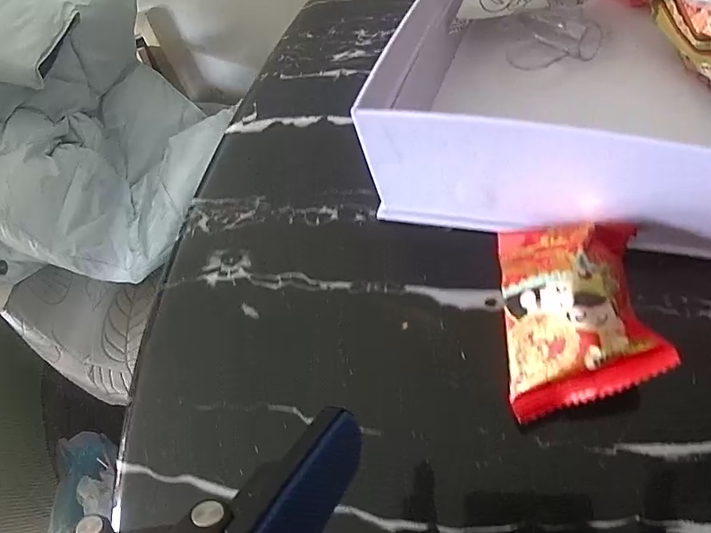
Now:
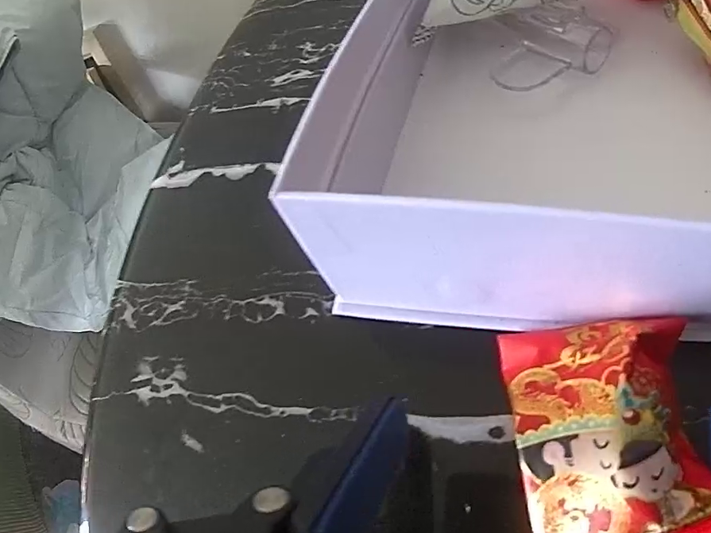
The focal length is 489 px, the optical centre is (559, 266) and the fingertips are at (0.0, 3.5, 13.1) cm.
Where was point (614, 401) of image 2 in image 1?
[573, 263]
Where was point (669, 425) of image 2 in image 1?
[617, 294]
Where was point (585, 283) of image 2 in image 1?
[562, 189]
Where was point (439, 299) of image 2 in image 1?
[457, 203]
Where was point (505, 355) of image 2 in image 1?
[501, 246]
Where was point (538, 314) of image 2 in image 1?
[527, 219]
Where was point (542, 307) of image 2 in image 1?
[530, 212]
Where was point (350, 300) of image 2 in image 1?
[391, 206]
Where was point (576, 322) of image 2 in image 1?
[555, 224]
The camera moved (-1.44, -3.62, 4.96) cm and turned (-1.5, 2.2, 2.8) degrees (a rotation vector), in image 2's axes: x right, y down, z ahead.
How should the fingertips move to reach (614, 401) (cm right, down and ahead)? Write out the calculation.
Match in image 1: (573, 263)
Lens distortion: small
Corrected for the turn = (573, 263) rotated by (1.5, -2.2, -2.8) degrees = (554, 250)
Shift in y = 250 - 401 = -151 px
Pixels from centre = 250 - 266 = -16 px
Depth = (focal length * move down - pixels from centre * move ahead) / shift = (489 * (-3.62) - (-16) * 4.96) / (-151) = (-1770.18 - (-79.36)) / (-151) = -1690.82 / (-151) = 11.2 cm
Right of the camera = (x - centre x) * depth / focal length = (614 - 559) * 11.2 / 489 = 1.3 cm
Down from the camera = (y - centre y) * depth / focal length = (401 - 266) * 11.2 / 489 = 3.1 cm
Offset = (right, down, depth) - fingertips = (1.3, 3.1, 11.2) - (0.0, 3.5, 13.1) = (1.3, -0.4, -1.9) cm
If I closed now, would that point be between the fingertips? yes
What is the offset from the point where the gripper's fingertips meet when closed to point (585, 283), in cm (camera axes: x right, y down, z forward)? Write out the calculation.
Match in image 1: (562, 189)
Lens distortion: small
Corrected for the turn = (562, 189) rotated by (1.5, -2.2, -2.8) degrees = (539, 176)
Shift in y = 176 - 283 = -107 px
Pixels from centre = 176 - 266 = -90 px
Depth = (focal length * move down - pixels from centre * move ahead) / shift = (489 * (-3.62) - (-90) * 4.96) / (-107) = (-1770.18 - (-446.4)) / (-107) = -1323.78 / (-107) = 12.4 cm
Right of the camera = (x - centre x) * depth / focal length = (585 - 559) * 12.4 / 489 = 0.7 cm
Down from the camera = (y - centre y) * depth / focal length = (283 - 266) * 12.4 / 489 = 0.4 cm
Offset = (right, down, depth) - fingertips = (0.7, 0.4, 12.4) - (0.0, 3.5, 13.1) = (0.7, -3.1, -0.7) cm
If I closed now, would that point be between the fingertips? no
